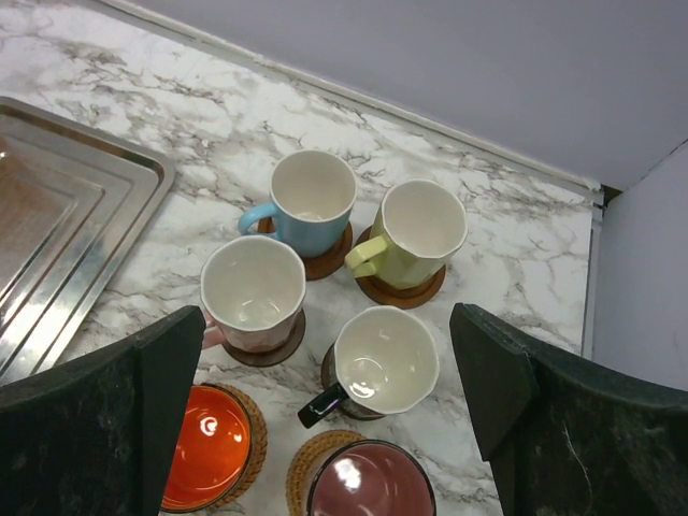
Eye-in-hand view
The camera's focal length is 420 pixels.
Along where the gripper points, the separation between its tips and the orange cup at (213, 443) is 26 mm.
The approach-axis offset between the TCP and the pink-white cup at (254, 276) is 157 mm.
Distance from the claw tips to the wicker coaster at (330, 440) is estimated at 295 mm.
The TCP must translate sideways to align with the orange cup at (213, 443), by 103 mm left.
In this image, the mauve cup at (369, 477) sits on the gripper's right.
